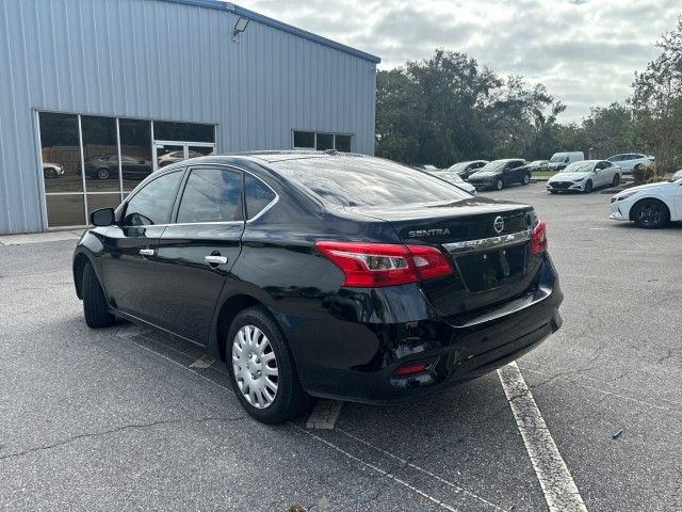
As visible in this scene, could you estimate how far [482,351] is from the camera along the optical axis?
9.77 ft

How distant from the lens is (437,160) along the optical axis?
48.2 meters

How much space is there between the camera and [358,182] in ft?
11.9

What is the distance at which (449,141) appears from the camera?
47.9 metres

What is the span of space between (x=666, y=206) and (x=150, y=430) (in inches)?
487

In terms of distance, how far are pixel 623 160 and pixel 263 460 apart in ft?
134

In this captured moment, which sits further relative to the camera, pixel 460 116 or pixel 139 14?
pixel 460 116

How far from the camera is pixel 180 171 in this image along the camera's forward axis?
4.27 m

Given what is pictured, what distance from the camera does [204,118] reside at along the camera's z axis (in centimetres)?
1653

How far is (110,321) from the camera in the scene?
5.38 m

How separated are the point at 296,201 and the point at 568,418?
6.91 feet

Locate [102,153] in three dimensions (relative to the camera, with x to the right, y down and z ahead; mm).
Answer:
(-6429, -2776, 14734)

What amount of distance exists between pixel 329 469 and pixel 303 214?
1391 mm

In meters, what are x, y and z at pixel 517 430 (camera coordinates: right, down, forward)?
(1.03, 1.02, 3.20)

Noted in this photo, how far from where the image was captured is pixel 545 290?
138 inches

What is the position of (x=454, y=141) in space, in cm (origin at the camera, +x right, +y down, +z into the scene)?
(1042, -1052, 5012)

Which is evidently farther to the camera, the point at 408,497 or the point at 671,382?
the point at 671,382

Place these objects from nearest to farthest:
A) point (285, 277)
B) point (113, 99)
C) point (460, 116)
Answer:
point (285, 277) → point (113, 99) → point (460, 116)

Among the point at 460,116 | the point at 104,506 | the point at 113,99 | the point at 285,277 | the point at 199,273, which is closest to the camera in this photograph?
the point at 104,506

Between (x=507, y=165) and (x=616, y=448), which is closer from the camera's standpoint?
(x=616, y=448)

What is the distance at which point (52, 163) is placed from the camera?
45.6 ft

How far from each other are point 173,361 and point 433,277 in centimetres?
256

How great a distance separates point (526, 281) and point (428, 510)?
1.53 metres
